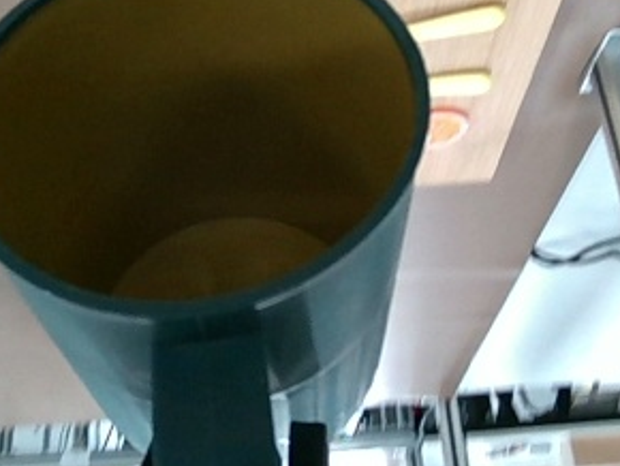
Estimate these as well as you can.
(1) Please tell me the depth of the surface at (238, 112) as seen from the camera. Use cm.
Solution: Approximately 17.4 cm.
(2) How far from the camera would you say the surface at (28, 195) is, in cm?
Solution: Approximately 15.9 cm.
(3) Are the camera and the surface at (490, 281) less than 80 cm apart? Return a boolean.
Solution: False
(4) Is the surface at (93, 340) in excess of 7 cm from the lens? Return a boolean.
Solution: True
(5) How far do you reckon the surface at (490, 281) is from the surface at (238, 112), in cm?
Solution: Approximately 96.3 cm.
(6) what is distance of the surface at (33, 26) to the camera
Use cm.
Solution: Approximately 14.6 cm.
